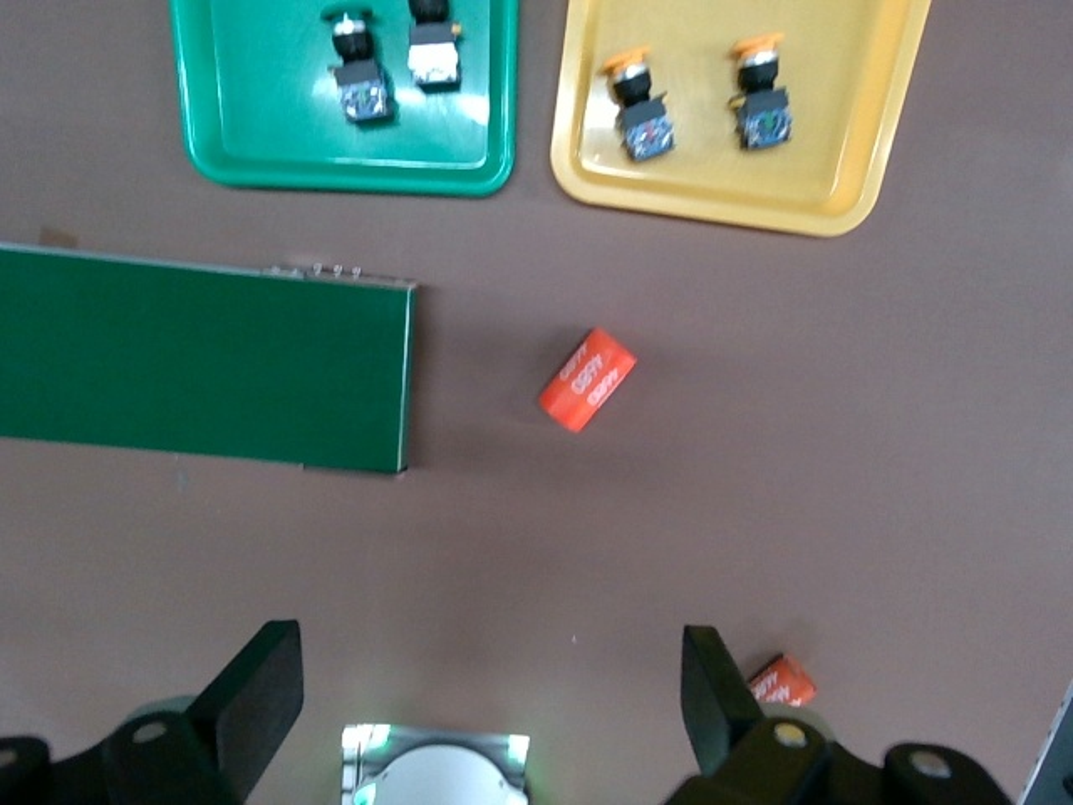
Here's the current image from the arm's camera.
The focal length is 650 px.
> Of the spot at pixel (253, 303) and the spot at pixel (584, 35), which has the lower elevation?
The spot at pixel (584, 35)
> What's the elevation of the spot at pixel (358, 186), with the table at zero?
20 mm
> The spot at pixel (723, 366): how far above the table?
0 mm
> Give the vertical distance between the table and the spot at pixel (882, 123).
22 mm
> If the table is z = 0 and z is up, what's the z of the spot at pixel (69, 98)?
0 mm
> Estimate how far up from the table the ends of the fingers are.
424 mm
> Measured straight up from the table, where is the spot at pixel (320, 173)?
16 mm
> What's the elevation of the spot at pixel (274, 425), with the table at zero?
74 mm
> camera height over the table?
563 mm
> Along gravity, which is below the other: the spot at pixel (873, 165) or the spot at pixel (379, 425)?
The spot at pixel (873, 165)
